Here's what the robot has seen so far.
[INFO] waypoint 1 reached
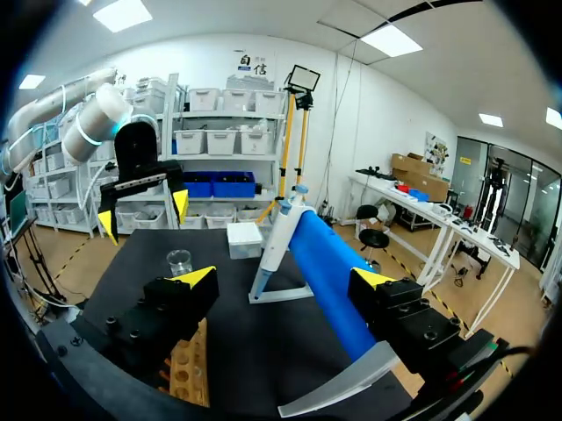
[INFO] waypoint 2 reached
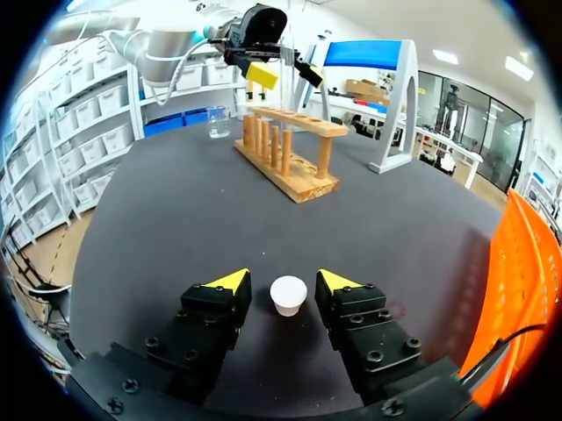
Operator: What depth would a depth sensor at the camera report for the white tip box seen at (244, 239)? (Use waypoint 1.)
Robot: 0.56 m
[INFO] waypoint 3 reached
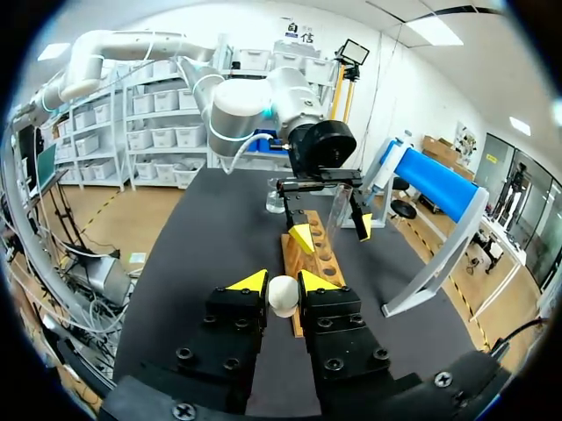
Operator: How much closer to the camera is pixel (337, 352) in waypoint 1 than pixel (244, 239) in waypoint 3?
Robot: 0.15 m
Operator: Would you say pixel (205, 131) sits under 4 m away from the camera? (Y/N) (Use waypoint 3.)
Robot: Y
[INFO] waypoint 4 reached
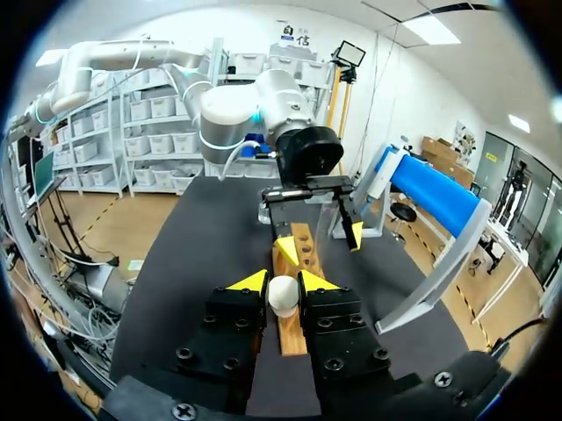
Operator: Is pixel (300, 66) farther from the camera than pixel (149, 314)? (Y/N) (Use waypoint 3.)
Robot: Y
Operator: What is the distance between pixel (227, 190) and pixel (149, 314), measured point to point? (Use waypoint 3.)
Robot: 0.46 m
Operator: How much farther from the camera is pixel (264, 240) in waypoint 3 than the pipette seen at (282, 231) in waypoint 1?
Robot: 0.16 m
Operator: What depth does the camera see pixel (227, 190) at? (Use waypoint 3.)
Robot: 0.60 m
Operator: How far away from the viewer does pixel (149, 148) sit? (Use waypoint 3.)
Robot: 1.66 m
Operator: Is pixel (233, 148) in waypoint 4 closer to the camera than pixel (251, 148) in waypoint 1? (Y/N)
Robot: Y
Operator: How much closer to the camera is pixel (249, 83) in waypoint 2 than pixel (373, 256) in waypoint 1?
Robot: 0.40 m
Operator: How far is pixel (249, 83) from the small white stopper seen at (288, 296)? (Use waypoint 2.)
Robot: 1.94 m
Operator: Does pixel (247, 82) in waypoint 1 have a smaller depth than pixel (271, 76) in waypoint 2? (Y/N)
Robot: N
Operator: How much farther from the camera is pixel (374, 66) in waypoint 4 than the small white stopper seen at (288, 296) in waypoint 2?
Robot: 1.76 m
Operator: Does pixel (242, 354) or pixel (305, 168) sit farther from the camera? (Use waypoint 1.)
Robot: Pixel (305, 168)
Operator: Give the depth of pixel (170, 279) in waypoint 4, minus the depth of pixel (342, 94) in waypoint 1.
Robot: -1.96 m
